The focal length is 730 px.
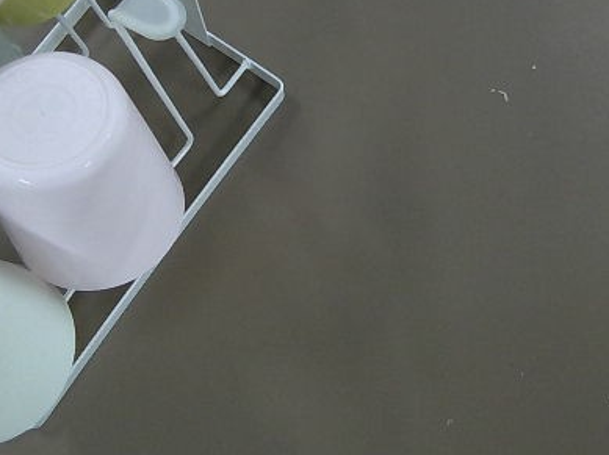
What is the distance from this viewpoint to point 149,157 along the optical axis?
280 mm

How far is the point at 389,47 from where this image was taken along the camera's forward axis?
42.5cm

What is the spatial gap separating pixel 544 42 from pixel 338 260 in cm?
18.0

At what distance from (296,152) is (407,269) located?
0.091 meters

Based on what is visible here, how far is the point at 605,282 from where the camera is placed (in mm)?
398

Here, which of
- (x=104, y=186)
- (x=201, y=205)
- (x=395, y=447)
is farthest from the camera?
(x=201, y=205)

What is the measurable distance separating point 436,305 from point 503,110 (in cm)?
12.1

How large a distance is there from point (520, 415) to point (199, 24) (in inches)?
10.75

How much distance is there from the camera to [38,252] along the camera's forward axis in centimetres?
28.3

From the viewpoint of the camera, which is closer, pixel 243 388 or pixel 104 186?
pixel 104 186

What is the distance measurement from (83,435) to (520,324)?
0.773 feet

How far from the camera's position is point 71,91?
25.3 cm

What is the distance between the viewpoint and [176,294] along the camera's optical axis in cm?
39.6

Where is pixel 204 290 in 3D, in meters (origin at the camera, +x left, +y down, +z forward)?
(0.054, 0.034, 0.397)

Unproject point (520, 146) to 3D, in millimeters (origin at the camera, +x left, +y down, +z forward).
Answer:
(-124, -47, 414)

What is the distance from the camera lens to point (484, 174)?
410mm

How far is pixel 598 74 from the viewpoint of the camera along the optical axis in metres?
0.423

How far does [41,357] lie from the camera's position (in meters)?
0.284

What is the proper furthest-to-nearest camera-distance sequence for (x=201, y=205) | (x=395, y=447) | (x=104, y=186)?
(x=201, y=205), (x=395, y=447), (x=104, y=186)

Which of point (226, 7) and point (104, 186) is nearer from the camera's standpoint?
point (104, 186)

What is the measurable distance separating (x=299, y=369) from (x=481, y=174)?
14.8cm

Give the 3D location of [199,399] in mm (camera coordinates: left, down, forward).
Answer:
(54, 89, 385)

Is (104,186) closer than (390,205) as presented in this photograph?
Yes
